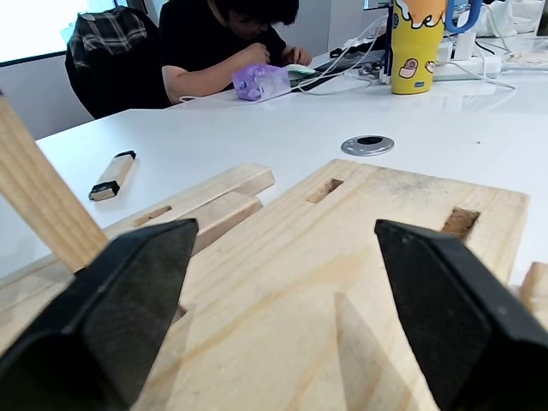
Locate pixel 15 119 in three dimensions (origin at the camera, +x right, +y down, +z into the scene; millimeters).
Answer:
(-119, -45, 116)

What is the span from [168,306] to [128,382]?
21mm

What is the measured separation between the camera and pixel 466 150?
25.8 cm

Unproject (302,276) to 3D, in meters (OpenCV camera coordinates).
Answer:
(0.012, 0.029, 0.127)

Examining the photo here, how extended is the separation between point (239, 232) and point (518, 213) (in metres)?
0.16

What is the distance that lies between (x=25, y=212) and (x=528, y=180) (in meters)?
0.33

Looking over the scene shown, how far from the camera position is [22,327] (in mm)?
130

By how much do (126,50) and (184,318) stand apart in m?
1.18

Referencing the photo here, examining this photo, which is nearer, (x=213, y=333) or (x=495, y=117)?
(x=213, y=333)

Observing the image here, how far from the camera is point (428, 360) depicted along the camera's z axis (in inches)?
2.61

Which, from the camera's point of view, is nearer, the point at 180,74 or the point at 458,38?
the point at 458,38

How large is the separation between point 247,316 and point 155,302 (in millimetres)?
49

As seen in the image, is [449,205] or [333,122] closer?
[449,205]

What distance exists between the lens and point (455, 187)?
16.6 cm

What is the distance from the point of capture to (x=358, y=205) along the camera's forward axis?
16.8 cm

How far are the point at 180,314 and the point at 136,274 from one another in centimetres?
6.5

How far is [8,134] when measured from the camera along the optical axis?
0.372ft

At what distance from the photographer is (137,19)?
3.353 feet

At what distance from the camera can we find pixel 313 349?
97 millimetres

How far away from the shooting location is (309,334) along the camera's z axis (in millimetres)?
102

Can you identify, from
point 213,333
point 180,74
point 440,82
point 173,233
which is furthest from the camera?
point 180,74

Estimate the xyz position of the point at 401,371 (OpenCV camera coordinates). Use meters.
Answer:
(0.041, 0.051, 0.087)

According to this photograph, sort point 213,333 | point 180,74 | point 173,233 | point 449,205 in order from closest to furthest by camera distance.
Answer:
point 173,233 < point 213,333 < point 449,205 < point 180,74
